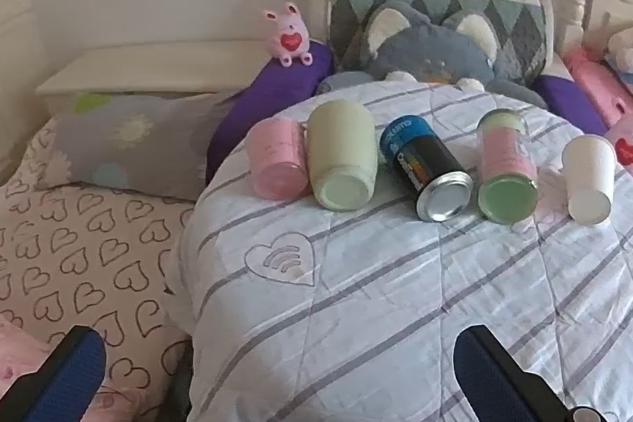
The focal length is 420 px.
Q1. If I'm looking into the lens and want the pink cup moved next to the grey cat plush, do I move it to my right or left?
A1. left

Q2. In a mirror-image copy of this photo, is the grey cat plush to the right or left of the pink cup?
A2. left

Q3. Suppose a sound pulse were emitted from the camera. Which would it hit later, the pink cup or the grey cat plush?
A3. the grey cat plush

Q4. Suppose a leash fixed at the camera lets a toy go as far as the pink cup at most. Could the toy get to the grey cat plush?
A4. no

